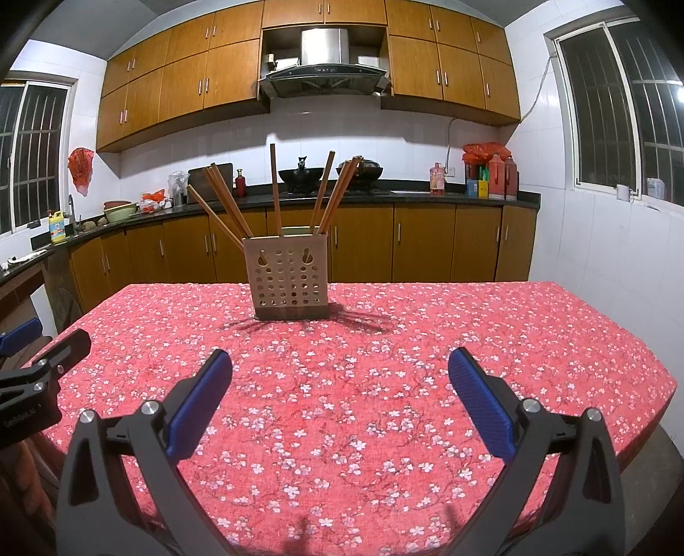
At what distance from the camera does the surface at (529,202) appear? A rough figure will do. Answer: approximately 5 feet
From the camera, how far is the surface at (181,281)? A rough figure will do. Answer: approximately 5 feet
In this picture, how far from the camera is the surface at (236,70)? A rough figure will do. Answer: approximately 4 feet
